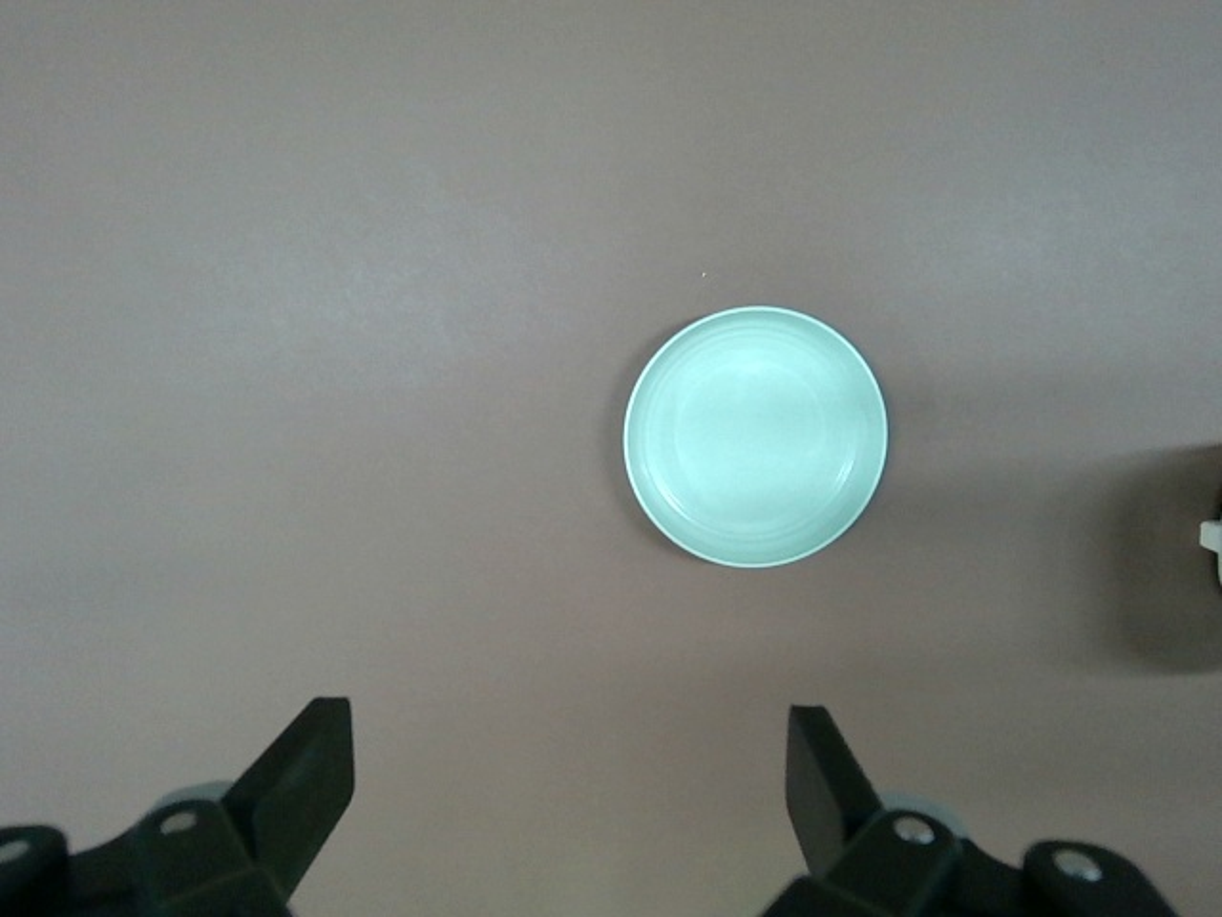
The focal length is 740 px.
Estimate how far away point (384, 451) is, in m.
0.55
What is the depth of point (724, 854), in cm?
58.1
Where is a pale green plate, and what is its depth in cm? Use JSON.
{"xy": [757, 415], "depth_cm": 53.5}
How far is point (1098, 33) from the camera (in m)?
0.49
